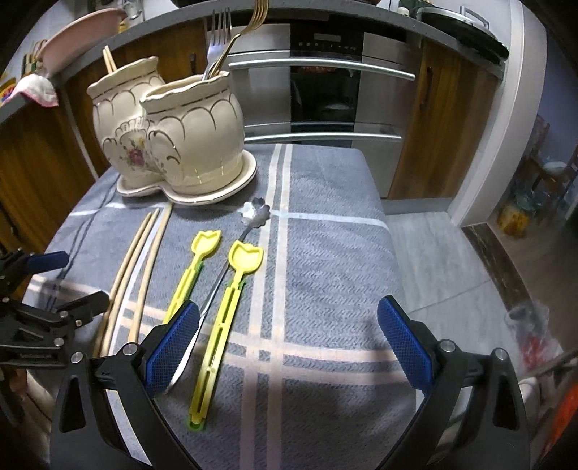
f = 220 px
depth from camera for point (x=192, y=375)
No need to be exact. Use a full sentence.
Point (x=192, y=375) lies at roughly 11 centimetres from the camera.
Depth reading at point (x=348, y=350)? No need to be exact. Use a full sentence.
Along the camera's viewing axis, point (x=348, y=350) is 12 centimetres out.
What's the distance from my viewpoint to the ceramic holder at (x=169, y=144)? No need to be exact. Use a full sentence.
The distance between the lens and the ceramic holder at (x=169, y=144) is 14 centimetres.
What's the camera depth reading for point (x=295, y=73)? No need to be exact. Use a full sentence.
The distance from the camera to point (x=295, y=73) is 45 centimetres.
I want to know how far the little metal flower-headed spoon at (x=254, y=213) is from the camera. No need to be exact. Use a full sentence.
The little metal flower-headed spoon at (x=254, y=213) lies at roughly 19 centimetres from the camera.
